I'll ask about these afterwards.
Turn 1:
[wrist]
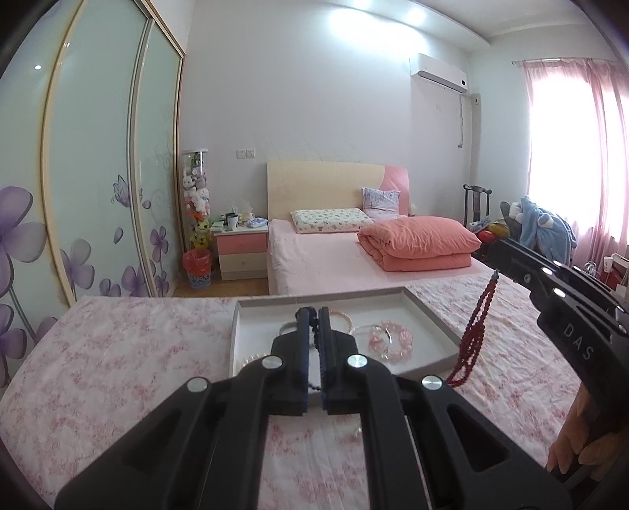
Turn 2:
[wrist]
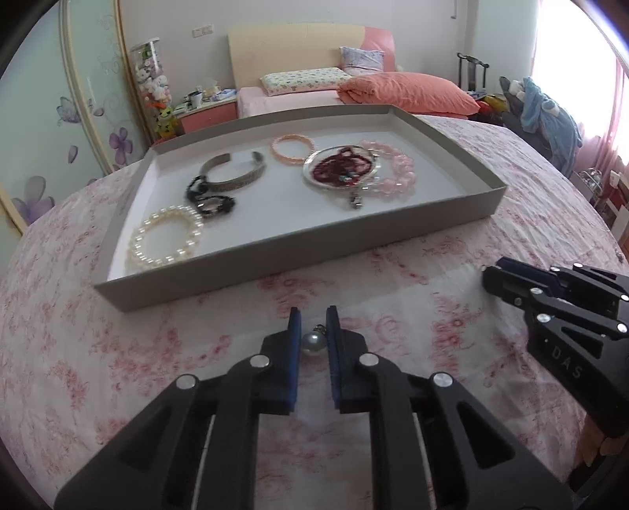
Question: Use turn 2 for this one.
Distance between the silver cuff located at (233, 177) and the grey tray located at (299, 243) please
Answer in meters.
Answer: 0.13 meters.

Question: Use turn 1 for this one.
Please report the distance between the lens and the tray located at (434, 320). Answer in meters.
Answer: 0.36 meters.

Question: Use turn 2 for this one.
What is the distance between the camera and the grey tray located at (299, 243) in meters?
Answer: 0.13 meters.

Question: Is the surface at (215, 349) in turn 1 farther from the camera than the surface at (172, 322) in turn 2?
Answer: Yes.

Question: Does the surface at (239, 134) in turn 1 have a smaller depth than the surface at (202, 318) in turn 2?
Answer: No.

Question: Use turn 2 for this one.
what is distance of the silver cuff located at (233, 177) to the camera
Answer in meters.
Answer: 0.22 meters.

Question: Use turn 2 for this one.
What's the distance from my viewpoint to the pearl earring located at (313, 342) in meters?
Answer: 0.11 meters.

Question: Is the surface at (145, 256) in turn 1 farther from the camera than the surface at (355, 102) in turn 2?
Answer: Yes.

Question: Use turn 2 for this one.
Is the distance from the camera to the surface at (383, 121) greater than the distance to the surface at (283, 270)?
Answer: Yes.

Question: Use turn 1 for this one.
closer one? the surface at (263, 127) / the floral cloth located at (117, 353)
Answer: The floral cloth located at (117, 353).

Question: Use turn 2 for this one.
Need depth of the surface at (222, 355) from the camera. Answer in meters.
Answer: 0.12 meters.

